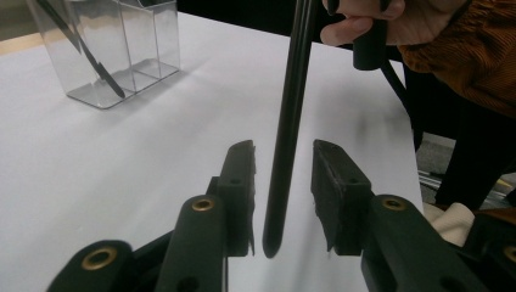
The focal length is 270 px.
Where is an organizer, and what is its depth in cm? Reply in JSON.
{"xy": [112, 38], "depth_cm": 24.2}
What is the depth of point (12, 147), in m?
0.211
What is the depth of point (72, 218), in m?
0.171
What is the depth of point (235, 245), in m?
0.078
